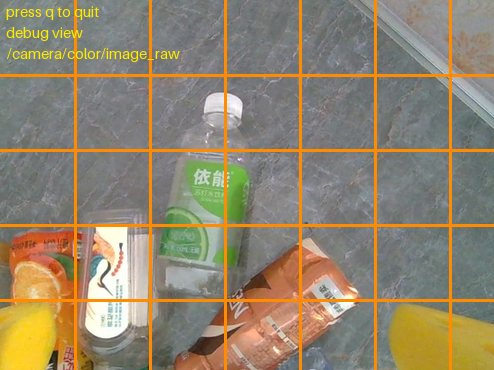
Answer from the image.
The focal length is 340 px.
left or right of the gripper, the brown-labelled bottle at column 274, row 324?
Right.
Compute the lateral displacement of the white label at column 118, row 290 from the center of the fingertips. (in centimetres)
Left: 7.2 centimeters.
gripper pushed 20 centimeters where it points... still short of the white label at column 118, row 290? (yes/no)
No.
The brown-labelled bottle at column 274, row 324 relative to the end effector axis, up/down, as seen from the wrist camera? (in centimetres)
Down: 9.5 centimeters.
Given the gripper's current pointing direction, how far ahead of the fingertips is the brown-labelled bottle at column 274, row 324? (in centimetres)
8.5 centimeters.
